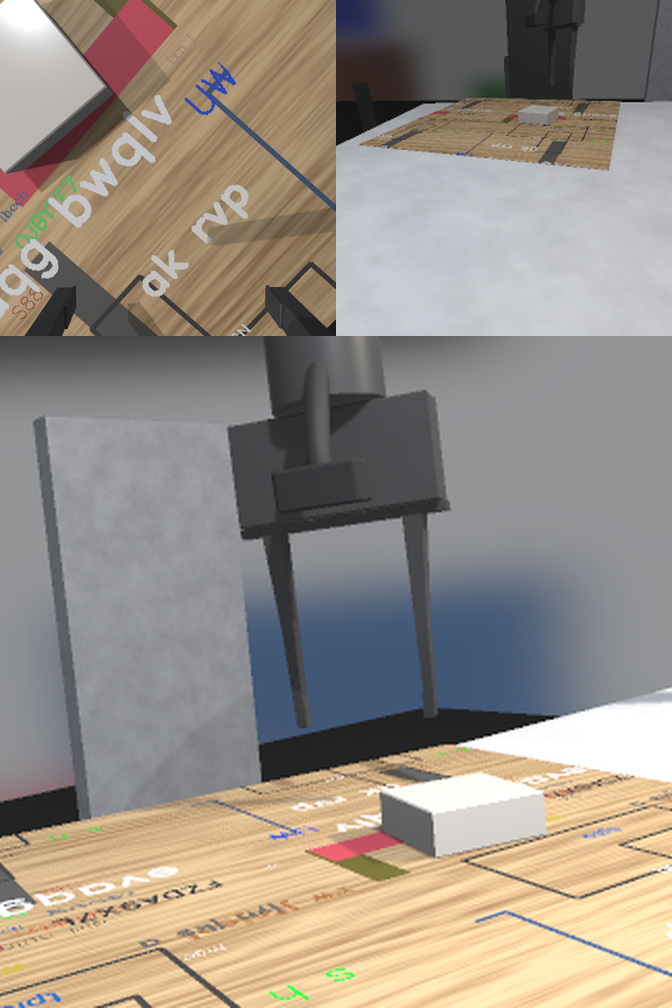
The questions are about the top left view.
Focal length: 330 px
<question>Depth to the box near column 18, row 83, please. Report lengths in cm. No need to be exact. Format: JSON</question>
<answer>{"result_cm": 15}</answer>
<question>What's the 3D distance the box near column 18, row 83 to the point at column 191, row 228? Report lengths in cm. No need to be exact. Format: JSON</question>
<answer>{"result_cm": 11}</answer>
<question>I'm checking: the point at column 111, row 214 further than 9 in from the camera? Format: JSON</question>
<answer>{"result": false}</answer>
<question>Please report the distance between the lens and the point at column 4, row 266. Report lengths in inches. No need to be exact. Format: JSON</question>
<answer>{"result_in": 7}</answer>
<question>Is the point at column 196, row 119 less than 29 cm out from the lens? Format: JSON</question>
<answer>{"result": true}</answer>
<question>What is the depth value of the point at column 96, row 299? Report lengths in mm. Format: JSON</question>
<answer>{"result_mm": 179}</answer>
